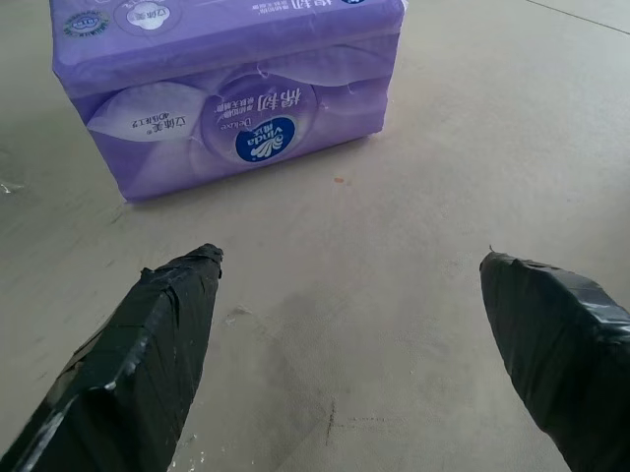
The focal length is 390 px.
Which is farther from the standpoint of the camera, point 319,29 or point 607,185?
point 607,185

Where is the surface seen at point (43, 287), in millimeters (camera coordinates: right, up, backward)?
(-101, -20, -147)

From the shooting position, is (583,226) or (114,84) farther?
(583,226)

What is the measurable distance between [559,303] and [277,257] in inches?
4.08

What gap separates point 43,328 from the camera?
137 mm

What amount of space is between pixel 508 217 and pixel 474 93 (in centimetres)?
8.5

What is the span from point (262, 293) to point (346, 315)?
32 mm

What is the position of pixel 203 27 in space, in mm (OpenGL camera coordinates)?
(-36, 71, -131)

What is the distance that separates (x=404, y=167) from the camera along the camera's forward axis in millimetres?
184

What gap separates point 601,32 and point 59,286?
0.328 meters

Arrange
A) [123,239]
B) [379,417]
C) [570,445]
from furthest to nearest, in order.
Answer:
1. [123,239]
2. [379,417]
3. [570,445]

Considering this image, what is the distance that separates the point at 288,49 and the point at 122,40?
0.056 metres

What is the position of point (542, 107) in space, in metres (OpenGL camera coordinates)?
(0.125, 0.069, -0.206)

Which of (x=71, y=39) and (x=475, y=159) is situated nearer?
(x=71, y=39)

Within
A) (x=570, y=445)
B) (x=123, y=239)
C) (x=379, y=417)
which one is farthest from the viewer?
(x=123, y=239)

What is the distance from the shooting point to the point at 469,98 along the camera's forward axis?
212 mm

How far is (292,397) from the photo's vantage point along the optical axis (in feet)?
0.407

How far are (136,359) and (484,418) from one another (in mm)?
109

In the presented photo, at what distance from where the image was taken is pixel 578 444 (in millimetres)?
64

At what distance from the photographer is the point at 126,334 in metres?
0.061

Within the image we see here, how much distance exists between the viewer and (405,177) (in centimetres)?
18.0

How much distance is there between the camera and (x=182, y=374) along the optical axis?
0.240 feet

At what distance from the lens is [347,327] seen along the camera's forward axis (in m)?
0.137
